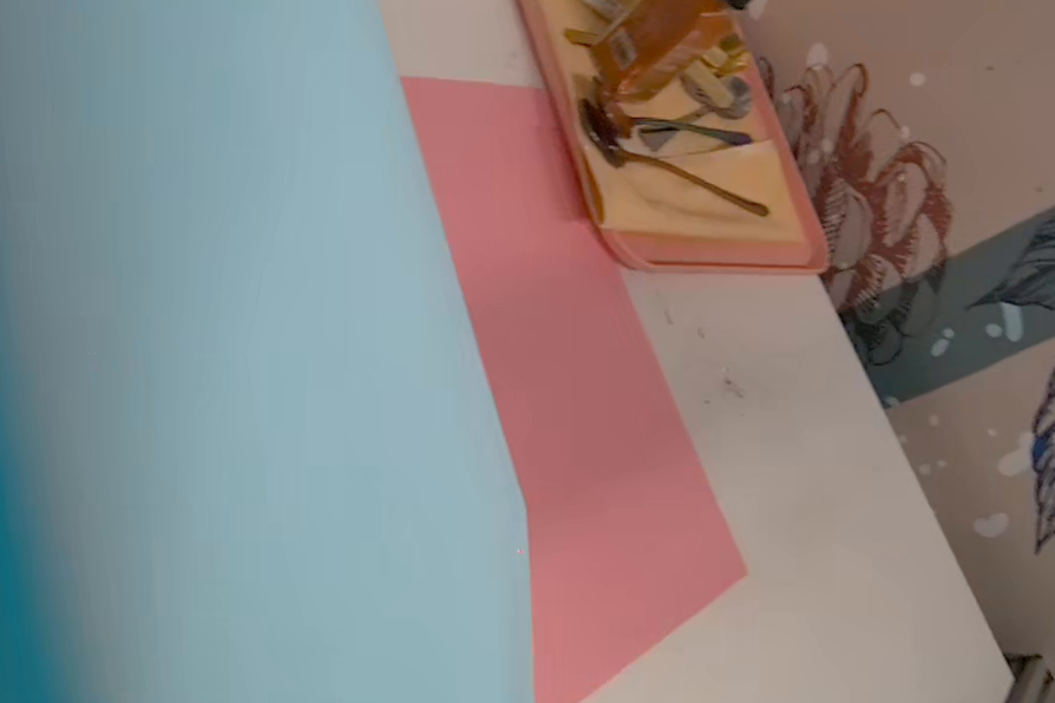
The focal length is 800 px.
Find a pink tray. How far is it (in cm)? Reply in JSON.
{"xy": [646, 250], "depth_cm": 49.5}
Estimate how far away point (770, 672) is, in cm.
42.6
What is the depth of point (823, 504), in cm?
52.4
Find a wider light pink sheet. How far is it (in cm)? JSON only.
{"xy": [622, 516], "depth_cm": 40.0}
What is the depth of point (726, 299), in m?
0.542
